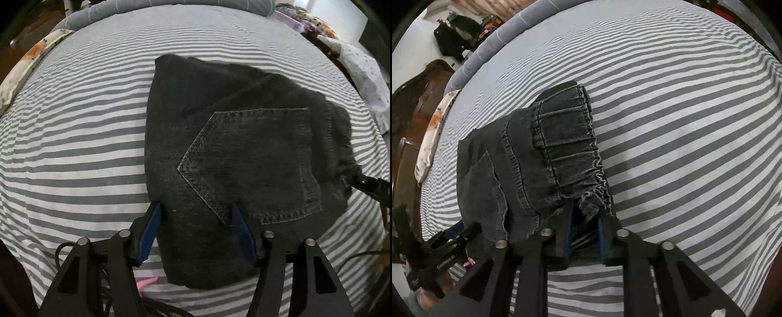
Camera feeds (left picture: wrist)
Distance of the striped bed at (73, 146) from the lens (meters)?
approximately 0.123 meters
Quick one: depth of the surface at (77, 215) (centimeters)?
approximately 10.2 centimeters
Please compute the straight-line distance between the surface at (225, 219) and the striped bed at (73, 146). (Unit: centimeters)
approximately 16.8 centimeters
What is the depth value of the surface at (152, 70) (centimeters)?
approximately 16.9 centimeters
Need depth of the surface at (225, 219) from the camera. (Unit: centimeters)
approximately 10.8 centimeters
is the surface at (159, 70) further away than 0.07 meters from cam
yep
